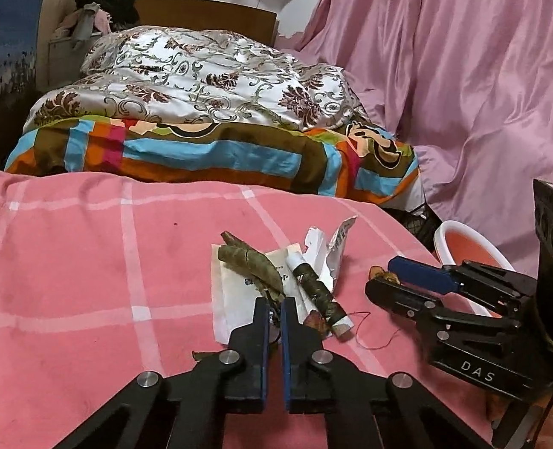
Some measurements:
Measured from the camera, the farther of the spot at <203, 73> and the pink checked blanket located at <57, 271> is the spot at <203, 73>.
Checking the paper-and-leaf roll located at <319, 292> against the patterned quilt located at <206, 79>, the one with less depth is the paper-and-leaf roll.
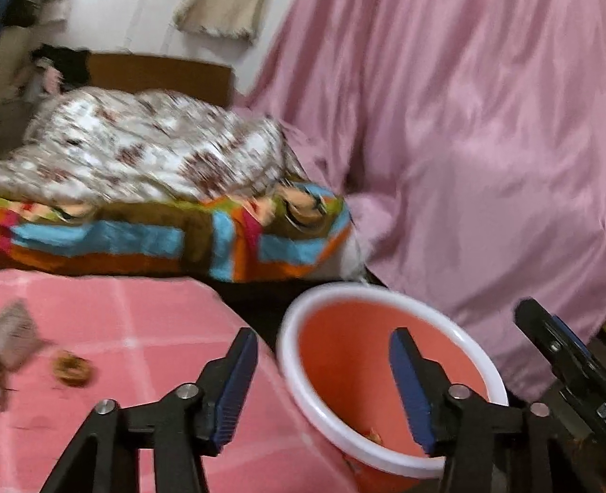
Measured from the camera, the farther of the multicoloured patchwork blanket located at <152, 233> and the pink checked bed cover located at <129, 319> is the multicoloured patchwork blanket.
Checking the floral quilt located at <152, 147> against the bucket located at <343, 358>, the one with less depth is the bucket.
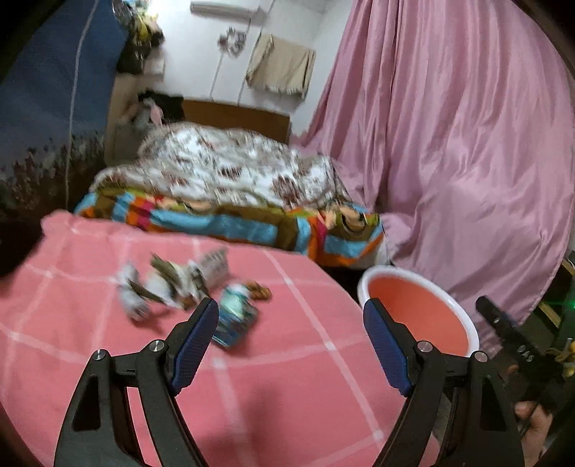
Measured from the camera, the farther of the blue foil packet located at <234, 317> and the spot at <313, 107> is the spot at <313, 107>.
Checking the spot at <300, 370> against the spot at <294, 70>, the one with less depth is the spot at <300, 370>.
